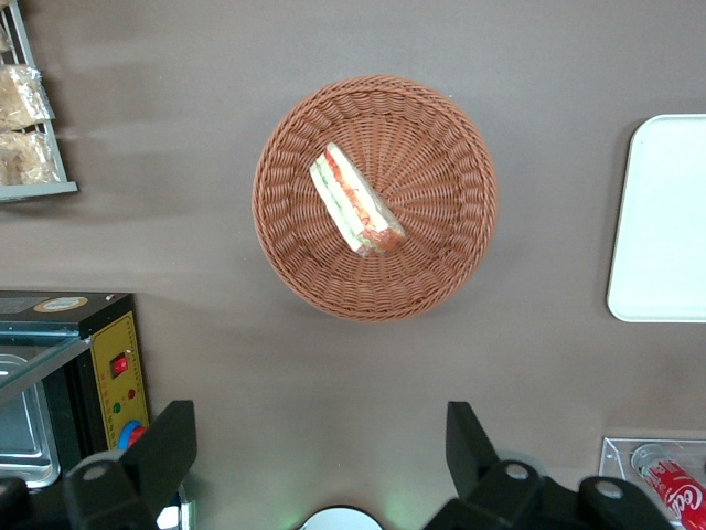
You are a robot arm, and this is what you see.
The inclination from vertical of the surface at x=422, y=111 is 24°.
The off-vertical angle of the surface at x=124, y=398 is 1°.
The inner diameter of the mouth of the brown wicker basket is 0.274 m.
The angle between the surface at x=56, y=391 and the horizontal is 10°.
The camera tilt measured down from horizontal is 75°.
